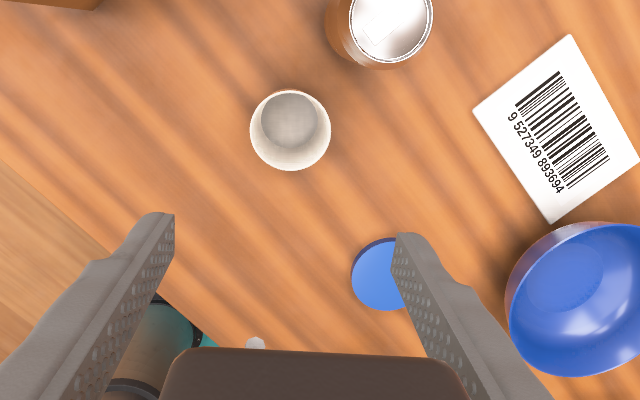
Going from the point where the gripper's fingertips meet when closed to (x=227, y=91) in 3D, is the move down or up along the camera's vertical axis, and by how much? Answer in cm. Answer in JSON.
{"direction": "up", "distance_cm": 11.5}

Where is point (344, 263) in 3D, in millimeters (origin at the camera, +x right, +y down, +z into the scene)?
(26, 68, 480)

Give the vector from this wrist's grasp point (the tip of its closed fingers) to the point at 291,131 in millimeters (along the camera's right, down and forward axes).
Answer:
(-14, -80, 249)

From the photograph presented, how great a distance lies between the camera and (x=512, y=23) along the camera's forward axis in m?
0.408

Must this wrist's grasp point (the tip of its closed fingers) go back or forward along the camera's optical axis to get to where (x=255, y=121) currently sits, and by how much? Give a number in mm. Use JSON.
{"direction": "forward", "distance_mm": 207}

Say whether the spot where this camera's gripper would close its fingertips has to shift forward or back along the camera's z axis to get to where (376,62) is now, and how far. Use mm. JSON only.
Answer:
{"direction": "forward", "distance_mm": 132}

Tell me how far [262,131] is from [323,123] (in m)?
0.060

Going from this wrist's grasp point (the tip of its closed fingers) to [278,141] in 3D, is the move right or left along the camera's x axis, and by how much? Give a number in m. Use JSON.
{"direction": "left", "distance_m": 0.026}

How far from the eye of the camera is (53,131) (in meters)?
0.408

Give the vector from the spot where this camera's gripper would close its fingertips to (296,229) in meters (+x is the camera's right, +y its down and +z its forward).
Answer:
(-0.012, 0.014, 0.294)

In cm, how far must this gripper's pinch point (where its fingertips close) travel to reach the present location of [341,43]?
18.6

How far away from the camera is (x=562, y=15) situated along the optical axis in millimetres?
409

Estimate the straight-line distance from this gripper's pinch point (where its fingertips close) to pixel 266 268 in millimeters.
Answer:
315

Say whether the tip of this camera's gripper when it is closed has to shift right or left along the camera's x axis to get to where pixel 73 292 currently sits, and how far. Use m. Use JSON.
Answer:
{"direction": "left", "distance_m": 0.047}

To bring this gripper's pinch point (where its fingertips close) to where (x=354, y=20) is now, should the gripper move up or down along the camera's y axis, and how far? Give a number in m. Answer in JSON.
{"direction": "up", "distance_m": 0.131}

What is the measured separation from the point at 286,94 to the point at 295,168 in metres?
0.075

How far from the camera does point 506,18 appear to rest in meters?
0.406

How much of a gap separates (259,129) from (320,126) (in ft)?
0.178

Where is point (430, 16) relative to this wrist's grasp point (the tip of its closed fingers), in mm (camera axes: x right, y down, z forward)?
(83, -134, 120)

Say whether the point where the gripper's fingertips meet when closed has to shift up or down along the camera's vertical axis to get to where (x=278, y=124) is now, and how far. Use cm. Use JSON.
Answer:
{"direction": "up", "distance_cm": 8.6}
